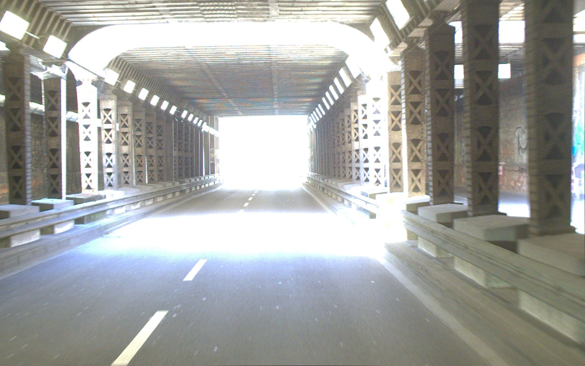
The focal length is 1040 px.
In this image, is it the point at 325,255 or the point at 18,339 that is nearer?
the point at 18,339

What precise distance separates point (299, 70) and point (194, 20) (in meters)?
13.3

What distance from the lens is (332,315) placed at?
35.7ft

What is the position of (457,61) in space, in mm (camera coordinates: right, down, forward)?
(2717, -1909, 16977)

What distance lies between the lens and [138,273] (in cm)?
1539

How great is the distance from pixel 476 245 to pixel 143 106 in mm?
25326

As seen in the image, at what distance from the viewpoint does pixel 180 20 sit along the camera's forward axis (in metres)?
23.2

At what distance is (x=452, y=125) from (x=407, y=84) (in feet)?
23.2

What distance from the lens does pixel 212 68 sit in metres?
35.0

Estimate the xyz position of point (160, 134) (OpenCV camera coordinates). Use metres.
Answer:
(-5.25, -1.78, 42.07)

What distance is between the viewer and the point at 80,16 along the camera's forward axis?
72.7 ft

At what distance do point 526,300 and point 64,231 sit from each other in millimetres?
13108

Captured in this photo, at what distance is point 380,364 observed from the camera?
323 inches

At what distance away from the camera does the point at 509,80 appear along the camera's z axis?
1355cm

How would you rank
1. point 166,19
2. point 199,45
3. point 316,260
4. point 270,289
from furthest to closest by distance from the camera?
1. point 199,45
2. point 166,19
3. point 316,260
4. point 270,289

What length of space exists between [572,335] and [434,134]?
1264 centimetres

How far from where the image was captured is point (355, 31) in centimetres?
2829

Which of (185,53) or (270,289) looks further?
(185,53)

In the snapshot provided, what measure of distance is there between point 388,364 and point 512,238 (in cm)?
333

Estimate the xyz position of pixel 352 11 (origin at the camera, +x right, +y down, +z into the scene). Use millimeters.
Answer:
(1318, -3535, 22100)

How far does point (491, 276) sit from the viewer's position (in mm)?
11254

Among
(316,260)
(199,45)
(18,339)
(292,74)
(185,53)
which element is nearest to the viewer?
(18,339)

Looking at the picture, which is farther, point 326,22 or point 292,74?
point 292,74
